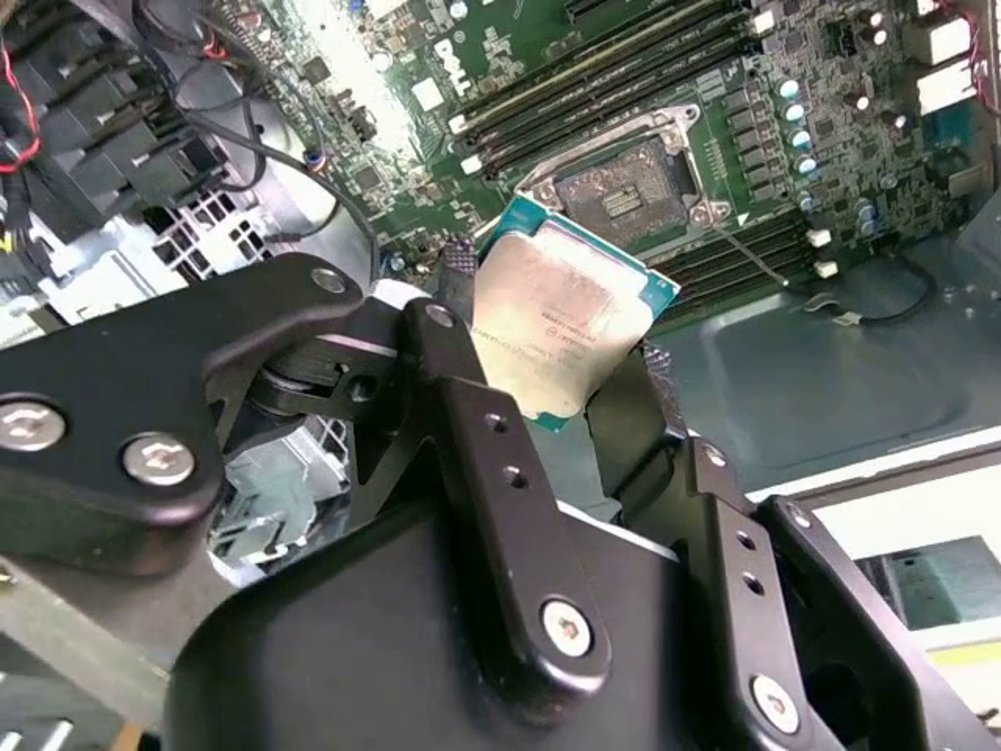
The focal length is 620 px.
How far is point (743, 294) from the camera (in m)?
0.36
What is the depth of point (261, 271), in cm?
9.7
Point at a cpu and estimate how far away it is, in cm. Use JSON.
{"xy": [571, 313], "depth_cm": 14.4}
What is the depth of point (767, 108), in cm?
30.5
